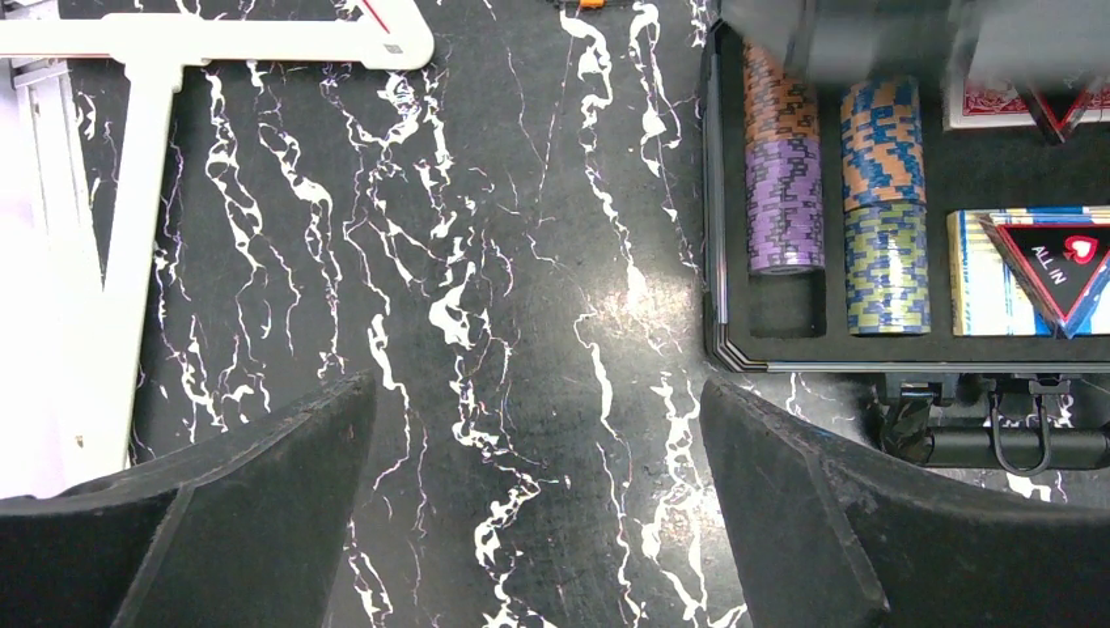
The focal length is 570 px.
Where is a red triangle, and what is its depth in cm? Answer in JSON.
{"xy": [1067, 268], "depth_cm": 27.5}
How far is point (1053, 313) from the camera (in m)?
0.274
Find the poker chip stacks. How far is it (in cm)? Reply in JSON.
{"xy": [786, 183], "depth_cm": 29.8}
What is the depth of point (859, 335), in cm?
29.9
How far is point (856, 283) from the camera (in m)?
0.300
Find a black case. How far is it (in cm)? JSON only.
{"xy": [714, 262], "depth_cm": 32.4}
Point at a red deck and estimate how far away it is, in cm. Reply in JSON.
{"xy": [995, 98], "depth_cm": 29.4}
